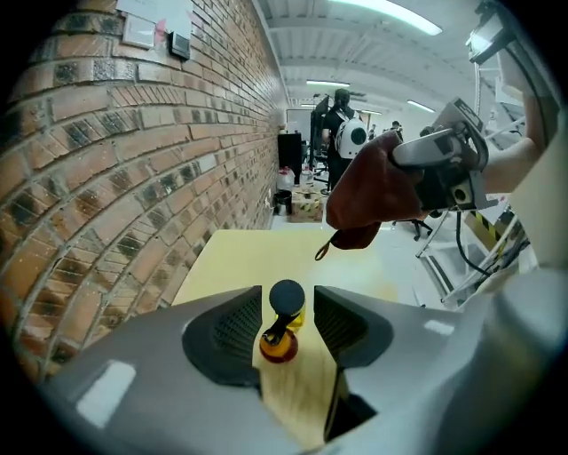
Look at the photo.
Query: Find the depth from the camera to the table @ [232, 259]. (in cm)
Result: 40.7
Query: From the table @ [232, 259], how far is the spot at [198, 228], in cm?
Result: 16.6
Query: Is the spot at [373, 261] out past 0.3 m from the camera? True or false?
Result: True
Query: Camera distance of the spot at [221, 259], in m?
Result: 0.408
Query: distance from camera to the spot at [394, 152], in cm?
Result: 10.9
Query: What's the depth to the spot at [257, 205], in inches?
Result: 45.0
